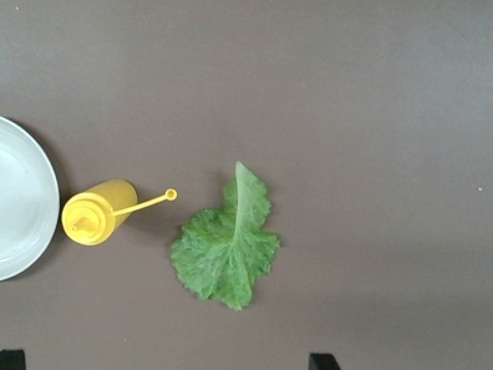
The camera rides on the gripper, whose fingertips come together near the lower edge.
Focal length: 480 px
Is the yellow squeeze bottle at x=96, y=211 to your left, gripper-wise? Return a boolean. True
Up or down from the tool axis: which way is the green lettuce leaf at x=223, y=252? Down
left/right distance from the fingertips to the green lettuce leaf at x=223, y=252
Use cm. 3.7 centimetres right
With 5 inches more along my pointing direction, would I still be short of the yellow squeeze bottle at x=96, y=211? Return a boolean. True
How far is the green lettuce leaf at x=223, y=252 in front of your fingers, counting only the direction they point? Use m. 0.376 metres
